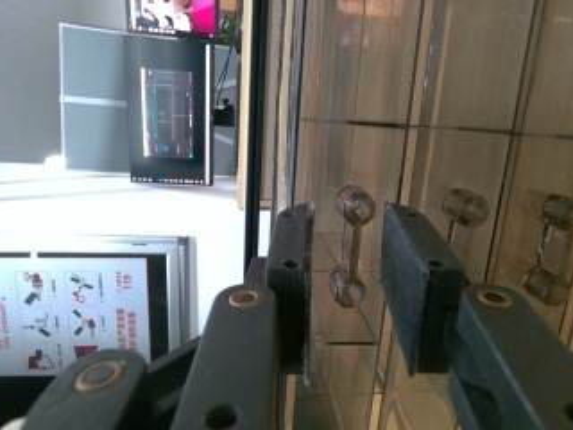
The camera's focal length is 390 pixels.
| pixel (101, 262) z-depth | 1.42 m |
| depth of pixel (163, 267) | 1.43 m |
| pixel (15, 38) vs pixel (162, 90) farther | pixel (15, 38) |
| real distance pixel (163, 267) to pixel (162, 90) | 0.78 m |
